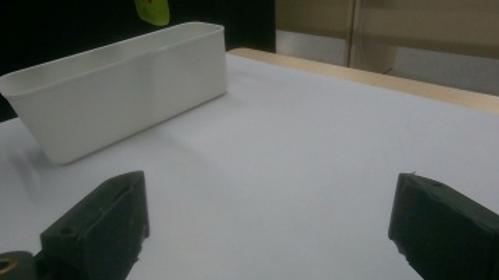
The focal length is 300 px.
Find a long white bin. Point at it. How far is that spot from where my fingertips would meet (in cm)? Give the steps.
Where the fingertips would meet: pixel (264, 183), depth ≈ 11.2 cm
Long white bin: pixel (93, 96), depth ≈ 33.6 cm
Forward = object depth - fingertip depth = 33.6 - 11.2 = 22.4 cm
Right of the fingertips ≈ -17.4 cm
Down from the fingertips ≈ -8.5 cm
Distance = √(forward² + right² + down²) = √(22.4² + (-17.4)² + (-8.5)²) = 29.6 cm
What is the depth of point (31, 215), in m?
0.29
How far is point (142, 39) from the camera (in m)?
0.45
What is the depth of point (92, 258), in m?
0.06
